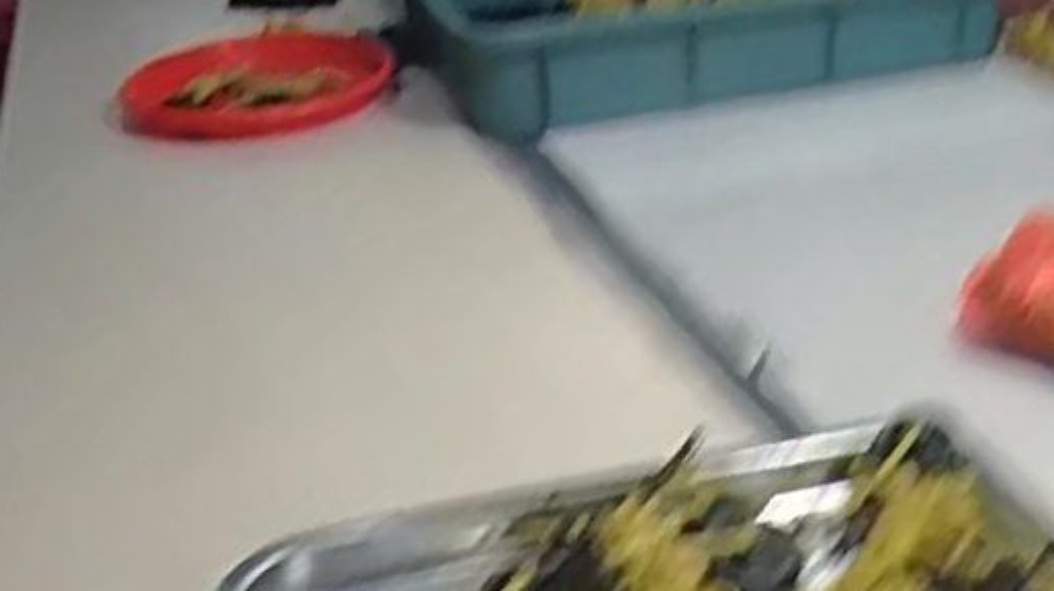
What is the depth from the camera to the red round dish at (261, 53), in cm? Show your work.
Opposite edges: (118, 103), (396, 62)
Physical size across the line of sight ≈ 25.9 cm
Apparent size = √((396 − 118)² + (103 − 62)²) = 281 px
Focal length ≈ 1280 px
Depth = focal length × physical size ÷ apparent size = 1280 × 25.9 ÷ 281 = 118.0 cm
